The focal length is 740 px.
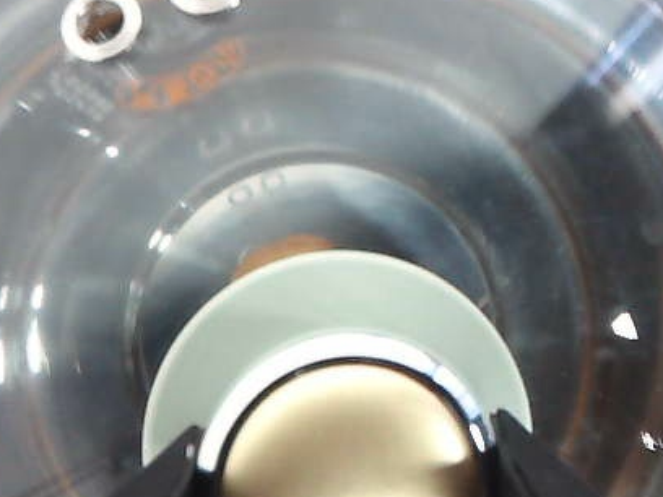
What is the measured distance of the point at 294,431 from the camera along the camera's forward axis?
105 mm

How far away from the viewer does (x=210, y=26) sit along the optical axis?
0.186 metres

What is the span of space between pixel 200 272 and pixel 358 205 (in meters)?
0.060

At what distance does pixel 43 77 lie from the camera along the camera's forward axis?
17.8 cm

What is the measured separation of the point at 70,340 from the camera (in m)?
0.239

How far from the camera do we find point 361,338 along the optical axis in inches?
4.25

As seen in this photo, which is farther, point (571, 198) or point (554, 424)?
point (554, 424)

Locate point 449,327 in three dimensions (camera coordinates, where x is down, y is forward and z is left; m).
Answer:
(0.013, 0.125, -0.020)

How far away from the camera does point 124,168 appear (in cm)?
22.5

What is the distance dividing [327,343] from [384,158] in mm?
155

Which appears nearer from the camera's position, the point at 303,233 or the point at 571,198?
the point at 571,198

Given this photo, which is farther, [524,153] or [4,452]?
[524,153]

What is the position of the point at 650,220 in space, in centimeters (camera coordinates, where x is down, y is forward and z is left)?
(-0.8, 20.4, -8.9)

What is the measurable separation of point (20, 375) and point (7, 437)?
0.019 metres

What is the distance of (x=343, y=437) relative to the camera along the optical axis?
0.105 metres

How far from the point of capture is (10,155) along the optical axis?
0.189 metres

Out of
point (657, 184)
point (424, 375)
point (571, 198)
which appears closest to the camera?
point (424, 375)

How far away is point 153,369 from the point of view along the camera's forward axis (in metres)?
0.257

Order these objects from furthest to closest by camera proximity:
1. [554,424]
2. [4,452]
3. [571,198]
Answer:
[554,424], [571,198], [4,452]

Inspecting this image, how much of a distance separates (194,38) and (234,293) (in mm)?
88

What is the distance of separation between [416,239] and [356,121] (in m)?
0.047

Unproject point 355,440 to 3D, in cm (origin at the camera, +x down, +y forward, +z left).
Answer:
(2.8, 10.5, -0.3)

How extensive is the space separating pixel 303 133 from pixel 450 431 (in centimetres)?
15.8
